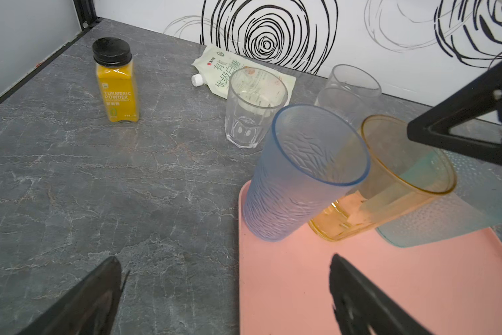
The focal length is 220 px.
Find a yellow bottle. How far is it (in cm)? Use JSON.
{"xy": [111, 49], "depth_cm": 26.9}
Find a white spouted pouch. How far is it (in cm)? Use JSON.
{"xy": [218, 63], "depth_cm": 45.5}
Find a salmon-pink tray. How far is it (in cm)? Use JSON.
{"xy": [457, 282], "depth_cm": 28.0}
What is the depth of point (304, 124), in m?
0.221
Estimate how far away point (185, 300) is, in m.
0.220
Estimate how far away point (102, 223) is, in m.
0.249
